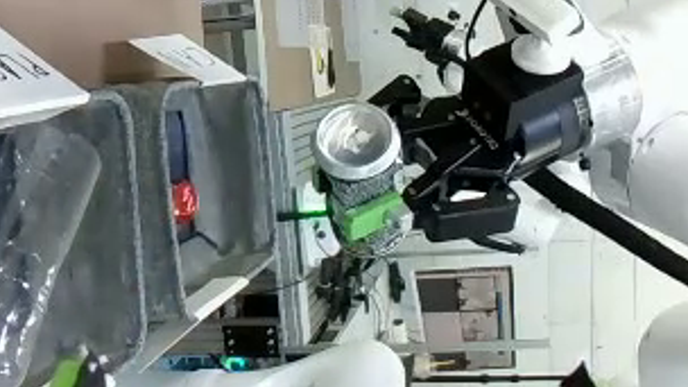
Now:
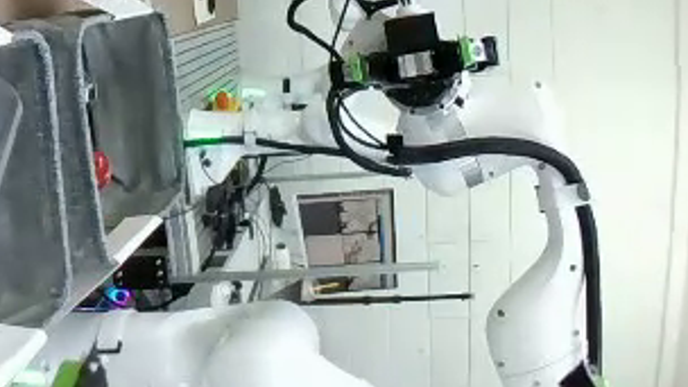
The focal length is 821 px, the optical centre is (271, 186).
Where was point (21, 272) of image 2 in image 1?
[99, 322]
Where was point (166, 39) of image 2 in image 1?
[265, 108]
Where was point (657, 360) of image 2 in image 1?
out of view
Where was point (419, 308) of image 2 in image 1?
out of view
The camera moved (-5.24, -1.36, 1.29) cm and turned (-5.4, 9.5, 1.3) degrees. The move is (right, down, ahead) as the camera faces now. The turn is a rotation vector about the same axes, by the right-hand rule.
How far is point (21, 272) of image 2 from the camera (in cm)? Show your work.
In image 1: (99, 322)
Lens distortion: too large to triangulate
Estimated depth: about 64.0 cm
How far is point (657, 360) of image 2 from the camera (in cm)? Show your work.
In image 1: out of view, so can't triangulate
Estimated depth: about 345.1 cm
